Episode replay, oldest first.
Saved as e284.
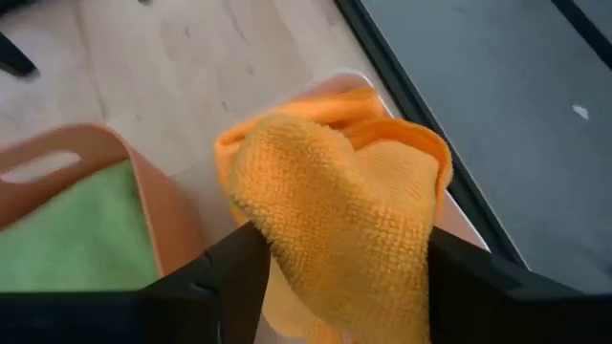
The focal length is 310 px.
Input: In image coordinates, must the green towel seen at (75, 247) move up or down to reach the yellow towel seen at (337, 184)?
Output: Up
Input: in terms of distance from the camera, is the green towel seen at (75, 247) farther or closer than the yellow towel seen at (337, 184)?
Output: Farther
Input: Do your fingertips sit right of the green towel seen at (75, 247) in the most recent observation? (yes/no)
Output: Yes
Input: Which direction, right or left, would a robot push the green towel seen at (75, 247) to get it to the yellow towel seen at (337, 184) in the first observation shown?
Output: Right
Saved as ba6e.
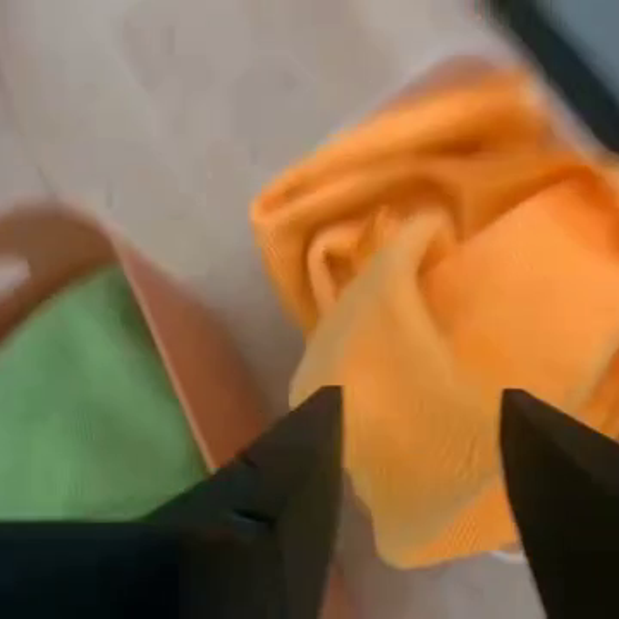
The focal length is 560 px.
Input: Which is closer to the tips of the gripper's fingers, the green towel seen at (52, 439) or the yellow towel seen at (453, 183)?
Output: The yellow towel
